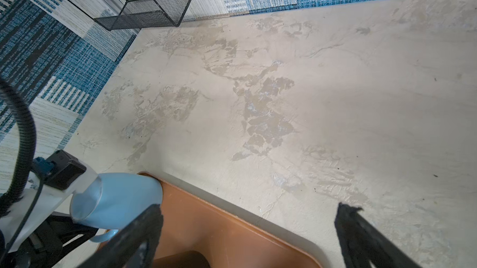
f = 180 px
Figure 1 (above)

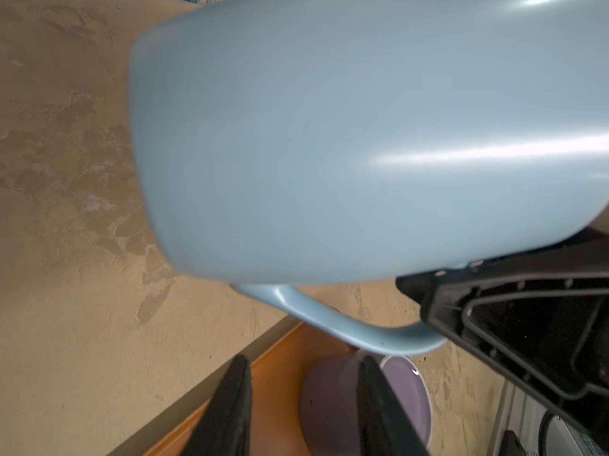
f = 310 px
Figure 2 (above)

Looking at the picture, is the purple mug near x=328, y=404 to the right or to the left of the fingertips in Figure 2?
Right
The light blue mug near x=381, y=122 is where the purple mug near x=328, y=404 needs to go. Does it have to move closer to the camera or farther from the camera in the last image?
Closer
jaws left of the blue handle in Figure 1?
No
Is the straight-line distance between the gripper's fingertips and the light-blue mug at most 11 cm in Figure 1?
No
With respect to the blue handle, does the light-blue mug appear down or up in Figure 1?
Up
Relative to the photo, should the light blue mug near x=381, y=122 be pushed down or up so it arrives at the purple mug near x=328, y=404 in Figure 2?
Down
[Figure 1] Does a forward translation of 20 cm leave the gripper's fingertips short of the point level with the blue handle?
No
